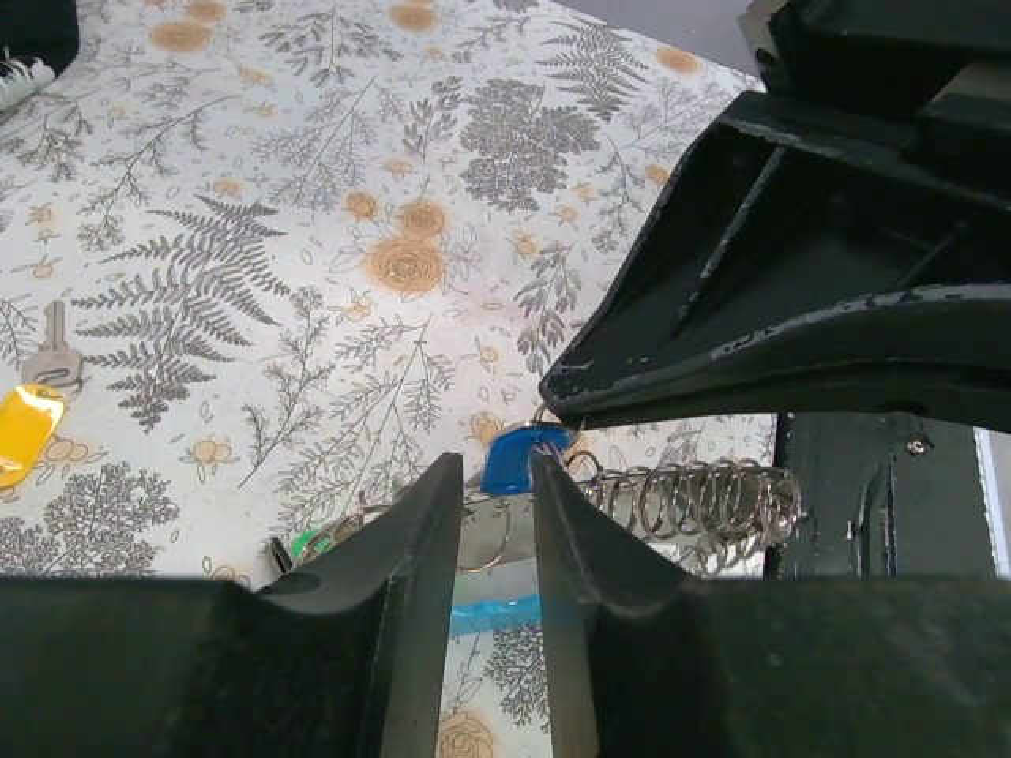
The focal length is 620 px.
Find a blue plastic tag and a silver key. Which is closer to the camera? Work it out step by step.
Blue plastic tag: at (507, 461), depth ≈ 17.7 cm
Silver key: at (54, 367), depth ≈ 28.5 cm
Compare the depths: 17.7 < 28.5
Answer: blue plastic tag
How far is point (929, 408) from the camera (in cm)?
12.0
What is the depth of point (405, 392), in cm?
31.5
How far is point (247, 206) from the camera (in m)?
0.36
